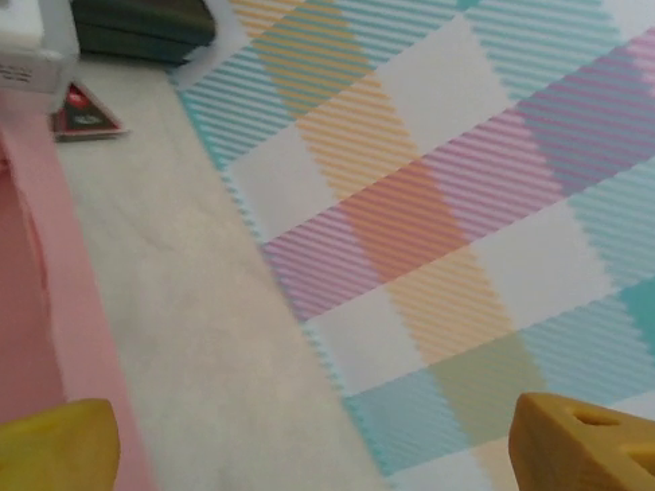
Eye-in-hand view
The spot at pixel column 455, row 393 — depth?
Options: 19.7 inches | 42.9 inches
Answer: 19.7 inches
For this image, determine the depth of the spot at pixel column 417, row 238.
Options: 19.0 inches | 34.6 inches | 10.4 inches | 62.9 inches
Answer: 19.0 inches
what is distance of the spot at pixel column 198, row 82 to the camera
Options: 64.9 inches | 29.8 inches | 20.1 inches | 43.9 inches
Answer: 20.1 inches
